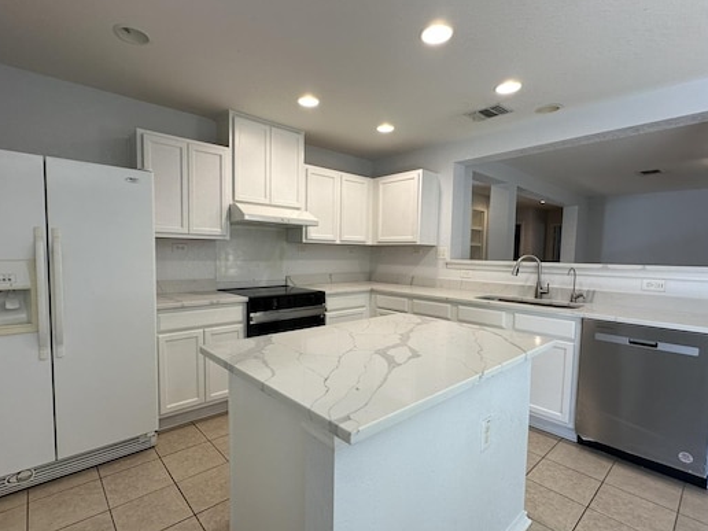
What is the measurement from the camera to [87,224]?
75.8 inches

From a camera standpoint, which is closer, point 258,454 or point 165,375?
point 258,454

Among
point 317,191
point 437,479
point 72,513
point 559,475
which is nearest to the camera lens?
point 437,479

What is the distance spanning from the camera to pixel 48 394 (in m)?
1.82

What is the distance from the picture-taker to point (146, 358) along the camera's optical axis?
85.0 inches

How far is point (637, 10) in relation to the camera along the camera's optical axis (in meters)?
1.74

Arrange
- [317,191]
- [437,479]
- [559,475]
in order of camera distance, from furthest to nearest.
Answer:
[317,191] → [559,475] → [437,479]

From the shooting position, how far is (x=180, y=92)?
2.59m

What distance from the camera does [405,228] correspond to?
382 centimetres

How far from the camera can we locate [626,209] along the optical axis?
6.48 meters

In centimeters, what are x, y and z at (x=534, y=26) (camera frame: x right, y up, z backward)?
(88, 117, -187)

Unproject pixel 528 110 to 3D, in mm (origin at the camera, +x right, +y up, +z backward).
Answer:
(1347, 1200, -2934)

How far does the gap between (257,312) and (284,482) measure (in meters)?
1.81

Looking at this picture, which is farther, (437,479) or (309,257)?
(309,257)

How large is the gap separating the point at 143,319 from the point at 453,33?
2367mm

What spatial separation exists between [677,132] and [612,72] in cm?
148

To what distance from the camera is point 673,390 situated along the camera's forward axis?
2.09 metres

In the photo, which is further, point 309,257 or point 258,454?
point 309,257

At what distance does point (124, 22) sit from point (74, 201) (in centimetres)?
94

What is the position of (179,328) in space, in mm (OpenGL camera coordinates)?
(-1238, -447, -2451)

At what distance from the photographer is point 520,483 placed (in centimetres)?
166

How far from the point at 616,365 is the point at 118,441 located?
10.0 ft

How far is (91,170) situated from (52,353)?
39.9 inches
